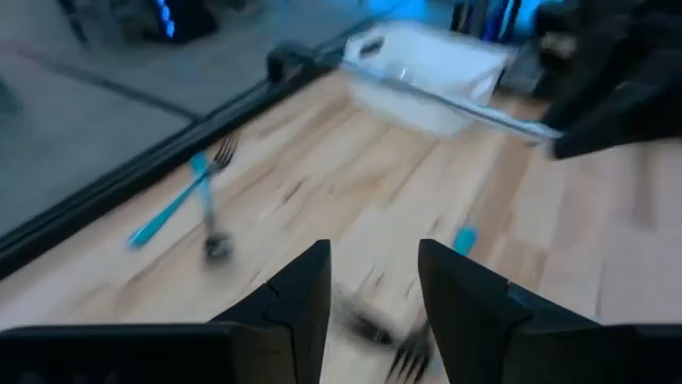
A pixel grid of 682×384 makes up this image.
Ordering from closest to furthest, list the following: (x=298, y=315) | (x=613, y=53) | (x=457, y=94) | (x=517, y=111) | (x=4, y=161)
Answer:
1. (x=298, y=315)
2. (x=613, y=53)
3. (x=457, y=94)
4. (x=517, y=111)
5. (x=4, y=161)

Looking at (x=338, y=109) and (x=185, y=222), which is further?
(x=338, y=109)

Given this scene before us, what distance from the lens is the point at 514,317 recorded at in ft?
0.198

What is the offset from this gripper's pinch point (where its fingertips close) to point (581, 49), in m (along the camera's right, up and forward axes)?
(0.144, 0.114, 0.113)

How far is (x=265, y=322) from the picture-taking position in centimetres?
5.9

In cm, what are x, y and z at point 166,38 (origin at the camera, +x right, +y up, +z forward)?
(-164.9, 145.3, 317.6)

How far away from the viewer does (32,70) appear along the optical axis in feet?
9.010

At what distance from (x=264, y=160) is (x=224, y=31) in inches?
138.39

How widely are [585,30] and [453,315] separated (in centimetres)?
24.0

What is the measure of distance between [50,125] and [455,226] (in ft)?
8.945

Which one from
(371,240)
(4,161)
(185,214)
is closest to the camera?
(371,240)

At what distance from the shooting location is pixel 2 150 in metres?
1.965

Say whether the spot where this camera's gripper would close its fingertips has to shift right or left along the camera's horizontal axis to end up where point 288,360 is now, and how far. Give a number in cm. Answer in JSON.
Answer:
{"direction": "left", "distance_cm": 1.9}

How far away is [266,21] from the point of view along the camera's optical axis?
11.623 ft

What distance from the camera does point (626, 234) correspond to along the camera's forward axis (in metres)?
0.335

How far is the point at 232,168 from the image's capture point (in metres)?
0.419

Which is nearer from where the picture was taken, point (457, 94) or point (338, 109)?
point (457, 94)

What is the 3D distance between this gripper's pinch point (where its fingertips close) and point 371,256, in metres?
0.215

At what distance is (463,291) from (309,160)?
36.6cm

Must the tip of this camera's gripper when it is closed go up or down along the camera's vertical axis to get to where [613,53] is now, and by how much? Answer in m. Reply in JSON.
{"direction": "up", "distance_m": 0.106}

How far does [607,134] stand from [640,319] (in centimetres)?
17.1

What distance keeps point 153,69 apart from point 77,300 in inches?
118.27

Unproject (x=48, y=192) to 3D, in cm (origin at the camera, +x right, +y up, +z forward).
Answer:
(-147.3, 1.5, 169.9)

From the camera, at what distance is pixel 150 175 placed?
0.395m

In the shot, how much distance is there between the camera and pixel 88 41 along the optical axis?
3.235 metres

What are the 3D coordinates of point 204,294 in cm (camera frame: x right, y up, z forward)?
(-12.0, -8.5, 29.3)
